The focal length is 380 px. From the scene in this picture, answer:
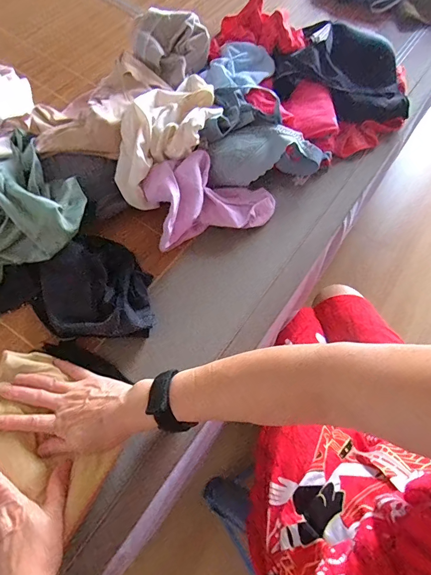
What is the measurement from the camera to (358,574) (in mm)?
273

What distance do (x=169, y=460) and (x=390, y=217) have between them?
125.3 cm

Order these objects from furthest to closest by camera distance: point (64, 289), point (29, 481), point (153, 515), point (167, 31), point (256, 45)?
point (256, 45)
point (167, 31)
point (64, 289)
point (153, 515)
point (29, 481)

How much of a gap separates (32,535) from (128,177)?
0.449 meters

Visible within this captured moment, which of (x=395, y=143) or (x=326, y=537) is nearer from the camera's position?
(x=326, y=537)

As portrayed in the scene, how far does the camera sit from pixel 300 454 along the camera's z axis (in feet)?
1.628

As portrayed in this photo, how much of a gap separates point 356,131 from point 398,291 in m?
0.716

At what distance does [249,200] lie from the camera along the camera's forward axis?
596 mm

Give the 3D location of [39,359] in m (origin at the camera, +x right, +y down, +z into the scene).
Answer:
(-0.213, 0.087, 0.455)

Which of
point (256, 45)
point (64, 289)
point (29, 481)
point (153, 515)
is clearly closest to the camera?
point (29, 481)

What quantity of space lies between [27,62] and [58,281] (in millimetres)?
509

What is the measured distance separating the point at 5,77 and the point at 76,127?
221mm

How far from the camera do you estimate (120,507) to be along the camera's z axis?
0.424 m

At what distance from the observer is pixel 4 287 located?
519mm

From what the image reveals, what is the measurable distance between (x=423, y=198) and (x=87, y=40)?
4.027 feet

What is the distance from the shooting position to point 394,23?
0.888 m

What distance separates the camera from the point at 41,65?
734 millimetres

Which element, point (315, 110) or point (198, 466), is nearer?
point (198, 466)

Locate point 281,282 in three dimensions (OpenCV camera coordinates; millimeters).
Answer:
(100, -8, 568)

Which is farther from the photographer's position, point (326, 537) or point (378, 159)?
point (378, 159)

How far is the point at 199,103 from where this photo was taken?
1.936 feet

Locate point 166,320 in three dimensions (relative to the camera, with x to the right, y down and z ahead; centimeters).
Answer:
(-6.7, 4.5, 51.1)

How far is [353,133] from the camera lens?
2.181 feet
